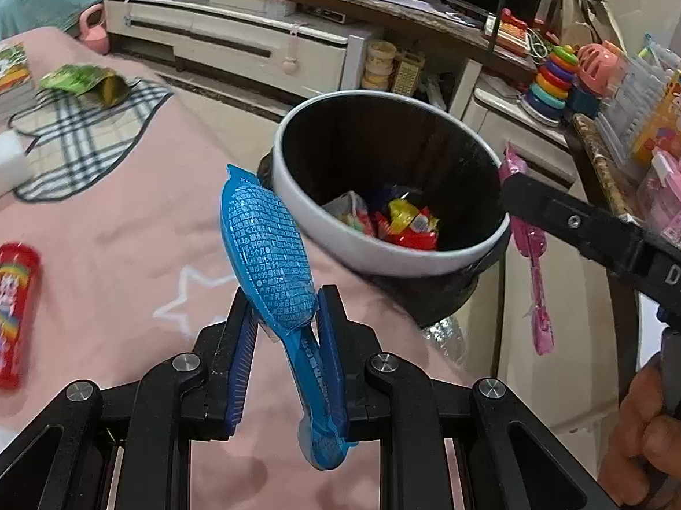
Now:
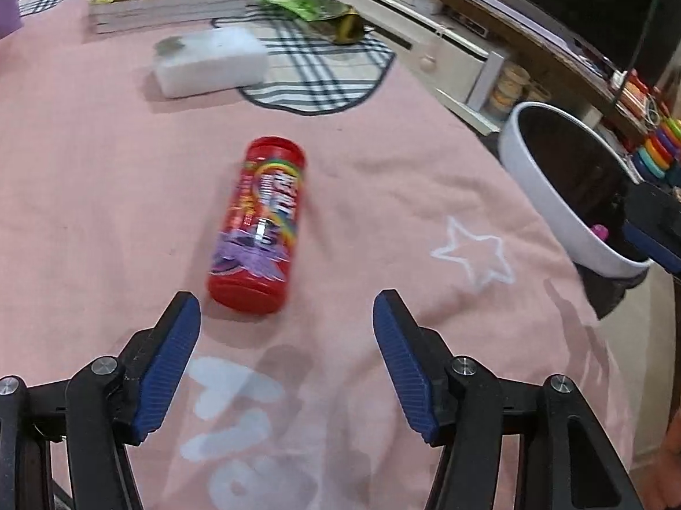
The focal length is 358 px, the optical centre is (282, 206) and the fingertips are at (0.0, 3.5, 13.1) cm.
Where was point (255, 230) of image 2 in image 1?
out of view
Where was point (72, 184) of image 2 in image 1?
out of view
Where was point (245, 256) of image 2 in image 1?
out of view
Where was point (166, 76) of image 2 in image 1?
out of view
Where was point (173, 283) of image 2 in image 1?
out of view
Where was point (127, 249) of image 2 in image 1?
out of view
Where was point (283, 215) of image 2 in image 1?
[4, 313]
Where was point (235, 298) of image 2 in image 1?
out of view
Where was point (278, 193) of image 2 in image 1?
[1, 296]
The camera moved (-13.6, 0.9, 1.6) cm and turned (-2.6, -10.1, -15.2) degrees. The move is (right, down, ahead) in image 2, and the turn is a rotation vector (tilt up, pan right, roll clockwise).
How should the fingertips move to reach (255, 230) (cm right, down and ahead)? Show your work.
In image 1: out of view, so can't triangulate
Depth by eye ≈ 14.9 cm
Right of the camera = (x − centre x) × depth ÷ focal length = (255 − 282) × 14.9 ÷ 358 = -1.1 cm
Down from the camera = (y − centre y) × depth ÷ focal length = (230 − 206) × 14.9 ÷ 358 = 1.0 cm
From the fingertips = (right, down, depth) − fingertips = (-1.1, 1.0, 14.9) − (0.0, 3.5, 13.1) = (-1.1, -2.5, 1.8) cm
Would the fingertips close on that exact spot? no
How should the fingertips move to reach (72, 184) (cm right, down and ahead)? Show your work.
In image 1: out of view, so can't triangulate
Depth by eye ≈ 18.0 cm
Right of the camera ≈ -12.1 cm
Down from the camera ≈ -1.3 cm
From the fingertips = (right, down, depth) − fingertips = (-12.1, -1.3, 18.0) − (0.0, 3.5, 13.1) = (-12.1, -4.8, 4.9) cm
Would the fingertips close on that exact spot? no
